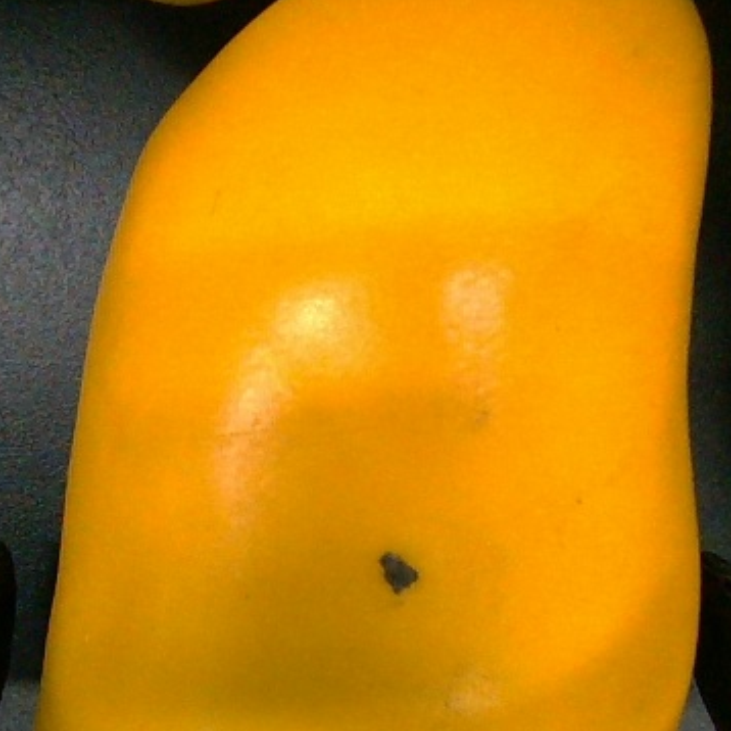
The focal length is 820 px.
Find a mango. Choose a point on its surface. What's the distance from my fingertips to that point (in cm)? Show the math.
Where the fingertips would meet: pixel (343, 579), depth ~ 10.0 cm
Mango: pixel (384, 366), depth ~ 6.5 cm
Ahead = object depth - fingertip depth = 6.5 - 10.0 = -3.5 cm
Right of the fingertips ~ 0.0 cm
Down from the fingertips ~ -2.5 cm
Total distance = sqrt(ahead**2 + right**2 + down**2) = sqrt((-3.5)**2 + 0.0**2 + (-2.5)**2) = 4.3 cm
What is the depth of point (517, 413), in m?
0.065
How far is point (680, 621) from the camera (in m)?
0.071
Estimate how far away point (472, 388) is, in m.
0.065
